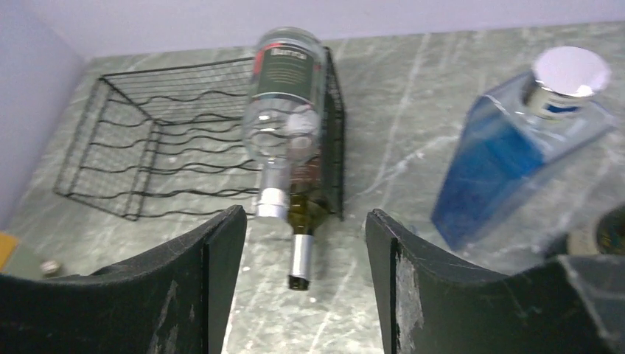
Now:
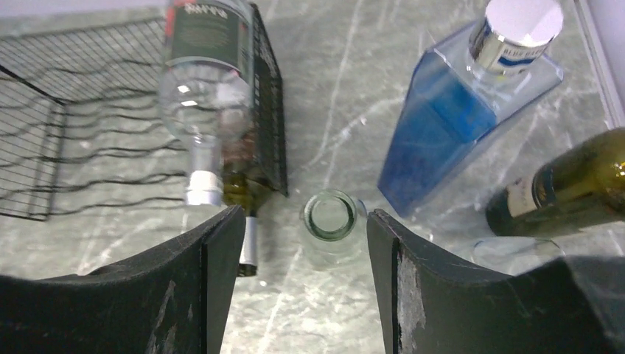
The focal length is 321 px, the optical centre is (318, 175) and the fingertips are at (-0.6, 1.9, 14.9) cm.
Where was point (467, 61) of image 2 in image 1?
[517, 107]
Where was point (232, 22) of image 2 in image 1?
[308, 63]
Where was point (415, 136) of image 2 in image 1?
[469, 172]
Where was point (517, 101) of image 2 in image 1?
[568, 142]
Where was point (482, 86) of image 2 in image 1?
[533, 129]
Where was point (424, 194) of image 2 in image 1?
[475, 228]
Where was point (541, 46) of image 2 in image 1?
[586, 97]
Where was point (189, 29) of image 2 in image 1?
[273, 68]
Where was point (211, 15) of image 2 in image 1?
[291, 57]
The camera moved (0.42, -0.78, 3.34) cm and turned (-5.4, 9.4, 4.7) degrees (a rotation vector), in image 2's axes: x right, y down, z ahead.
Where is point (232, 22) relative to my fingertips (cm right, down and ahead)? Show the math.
Same point in image 1: (308, 63)
Lens distortion: small, but the point shifts too little to triangulate reliably
Depth ≈ 31.9 cm
Right of the camera = (x − centre x) × depth / focal length = (232 − 318) × 31.9 / 321 = -8.5 cm
Down from the camera = (y − centre y) × depth / focal length = (22 − 175) × 31.9 / 321 = -15.2 cm
From the fingertips = (right, down, depth) − fingertips = (-8.5, -15.2, 31.9) − (-0.6, 1.9, 14.9) = (-7.9, -17.1, 17.0) cm
Between the fingers? no
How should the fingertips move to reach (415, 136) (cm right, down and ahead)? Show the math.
Same point in image 1: (469, 172)
Lens distortion: small
Corrected for the turn = (469, 172) rotated by (5.4, -9.4, -4.7) degrees = (408, 133)
Disparity in x = 408 − 415 = -7 px, too small to triangulate
Depth ≈ 24.5 cm
Right of the camera = (x − centre x) × depth / focal length = (415 − 318) × 24.5 / 321 = 7.4 cm
Down from the camera = (y − centre y) × depth / focal length = (136 − 175) × 24.5 / 321 = -3.0 cm
From the fingertips = (right, down, depth) − fingertips = (7.4, -3.0, 24.5) − (-0.6, 1.9, 14.9) = (8.0, -4.9, 9.6) cm
Between the fingers? no
